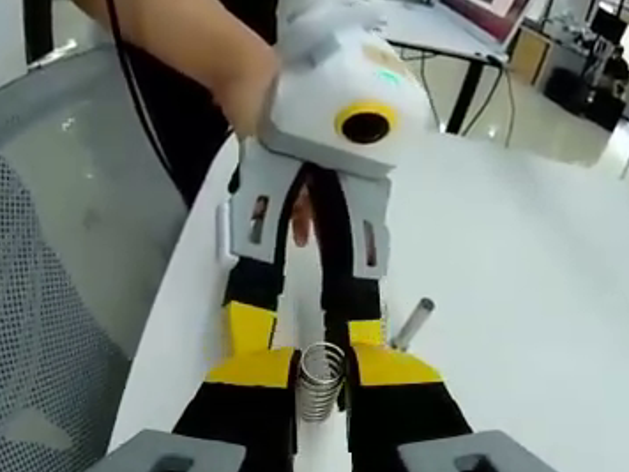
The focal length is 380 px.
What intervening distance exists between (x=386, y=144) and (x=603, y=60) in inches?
205.59

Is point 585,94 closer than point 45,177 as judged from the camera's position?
No

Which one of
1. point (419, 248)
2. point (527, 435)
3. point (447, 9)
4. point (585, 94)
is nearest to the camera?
point (527, 435)

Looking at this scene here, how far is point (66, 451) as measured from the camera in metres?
0.179

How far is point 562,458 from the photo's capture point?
0.702 feet

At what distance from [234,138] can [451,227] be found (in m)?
0.291

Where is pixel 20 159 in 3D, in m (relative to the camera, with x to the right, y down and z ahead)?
(-0.188, -0.041, 0.182)

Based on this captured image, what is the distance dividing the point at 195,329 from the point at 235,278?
0.402 feet

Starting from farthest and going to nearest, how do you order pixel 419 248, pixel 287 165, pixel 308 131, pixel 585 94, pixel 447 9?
pixel 585 94 > pixel 447 9 > pixel 419 248 > pixel 287 165 > pixel 308 131

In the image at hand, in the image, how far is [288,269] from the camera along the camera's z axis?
1.066 feet

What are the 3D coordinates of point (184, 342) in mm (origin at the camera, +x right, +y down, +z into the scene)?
(-93, 79, 253)

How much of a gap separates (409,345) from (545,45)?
5.149m

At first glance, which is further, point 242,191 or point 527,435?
point 527,435

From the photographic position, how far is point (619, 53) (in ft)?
10.282

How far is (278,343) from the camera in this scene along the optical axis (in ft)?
0.885

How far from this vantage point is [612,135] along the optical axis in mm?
3725

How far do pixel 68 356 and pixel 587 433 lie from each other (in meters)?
0.416

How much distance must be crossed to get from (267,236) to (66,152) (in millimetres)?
169

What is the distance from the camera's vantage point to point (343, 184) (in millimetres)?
199

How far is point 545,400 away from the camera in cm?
25.7

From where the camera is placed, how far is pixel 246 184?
0.582 ft

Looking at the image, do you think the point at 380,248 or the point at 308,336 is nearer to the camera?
the point at 380,248

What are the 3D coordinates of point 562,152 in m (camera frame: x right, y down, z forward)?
(2.218, -0.666, 2.754)
